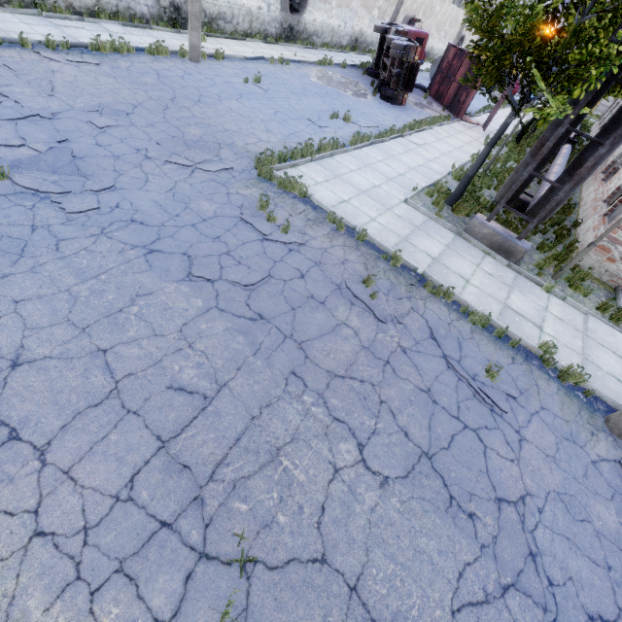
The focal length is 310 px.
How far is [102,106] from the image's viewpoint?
8.59m

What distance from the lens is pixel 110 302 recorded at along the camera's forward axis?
471 cm

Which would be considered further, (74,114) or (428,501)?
(74,114)

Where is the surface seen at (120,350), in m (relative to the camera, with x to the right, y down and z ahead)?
(-2.63, 0.54, 4.28)

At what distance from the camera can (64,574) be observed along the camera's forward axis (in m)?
2.80

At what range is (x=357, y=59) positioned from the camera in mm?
25547

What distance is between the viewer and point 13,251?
4.83 m

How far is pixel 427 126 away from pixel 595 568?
60.8 ft

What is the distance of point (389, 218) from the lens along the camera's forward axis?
901cm

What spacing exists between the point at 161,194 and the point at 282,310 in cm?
391

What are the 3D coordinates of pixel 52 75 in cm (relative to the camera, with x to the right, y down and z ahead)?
(-745, -680, 898)

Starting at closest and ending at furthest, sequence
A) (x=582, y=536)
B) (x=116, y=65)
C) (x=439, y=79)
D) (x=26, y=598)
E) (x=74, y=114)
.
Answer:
(x=26, y=598) < (x=582, y=536) < (x=74, y=114) < (x=116, y=65) < (x=439, y=79)

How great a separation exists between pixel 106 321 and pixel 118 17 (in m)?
16.9

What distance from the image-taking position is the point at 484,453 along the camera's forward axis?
190 inches

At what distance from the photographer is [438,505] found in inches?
162

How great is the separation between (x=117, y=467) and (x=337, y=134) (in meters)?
13.0

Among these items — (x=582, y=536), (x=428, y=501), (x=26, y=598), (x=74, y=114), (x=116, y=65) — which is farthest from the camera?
(x=116, y=65)

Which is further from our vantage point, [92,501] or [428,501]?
[428,501]

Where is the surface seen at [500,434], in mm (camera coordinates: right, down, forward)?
(3115, 2042, 5125)

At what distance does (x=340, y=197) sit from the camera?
29.5 feet

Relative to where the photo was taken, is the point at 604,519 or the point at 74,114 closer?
the point at 604,519

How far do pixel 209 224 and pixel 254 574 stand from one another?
230 inches

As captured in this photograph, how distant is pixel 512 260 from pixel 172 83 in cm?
1293
